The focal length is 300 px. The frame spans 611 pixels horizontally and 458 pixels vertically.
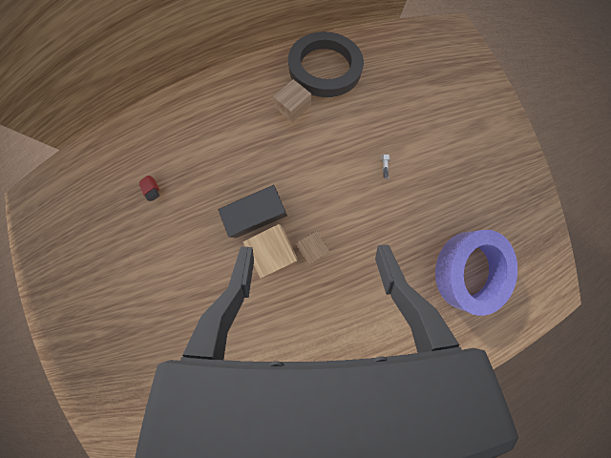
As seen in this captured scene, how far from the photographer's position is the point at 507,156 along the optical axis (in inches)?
15.63

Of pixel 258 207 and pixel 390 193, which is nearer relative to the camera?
pixel 258 207

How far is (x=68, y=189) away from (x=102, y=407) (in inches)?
15.47

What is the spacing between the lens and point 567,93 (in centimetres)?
114.7

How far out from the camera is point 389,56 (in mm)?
408

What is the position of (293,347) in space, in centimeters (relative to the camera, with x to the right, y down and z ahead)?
(-1.6, 16.2, 37.9)

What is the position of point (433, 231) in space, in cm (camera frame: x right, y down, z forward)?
(18.1, 0.3, 38.9)

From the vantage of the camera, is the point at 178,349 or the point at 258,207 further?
the point at 178,349

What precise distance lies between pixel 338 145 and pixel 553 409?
6.205 feet

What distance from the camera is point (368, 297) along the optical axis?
384 millimetres

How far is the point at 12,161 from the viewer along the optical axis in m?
1.128

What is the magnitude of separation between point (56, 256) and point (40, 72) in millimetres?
382

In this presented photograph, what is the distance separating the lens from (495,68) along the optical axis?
1.340 feet

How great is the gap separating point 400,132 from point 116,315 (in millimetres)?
513

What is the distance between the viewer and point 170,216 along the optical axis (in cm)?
39.2

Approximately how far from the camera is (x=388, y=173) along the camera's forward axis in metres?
0.387
